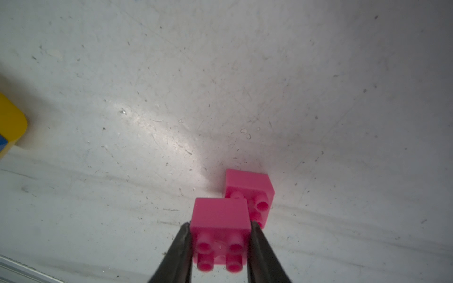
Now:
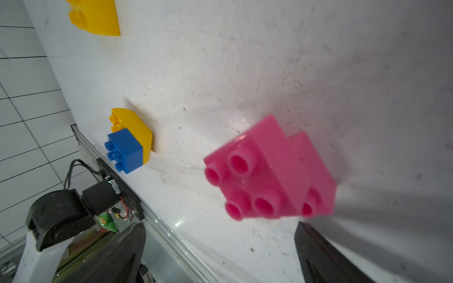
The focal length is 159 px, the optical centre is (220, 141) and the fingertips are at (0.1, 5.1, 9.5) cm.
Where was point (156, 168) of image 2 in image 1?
[14, 170]
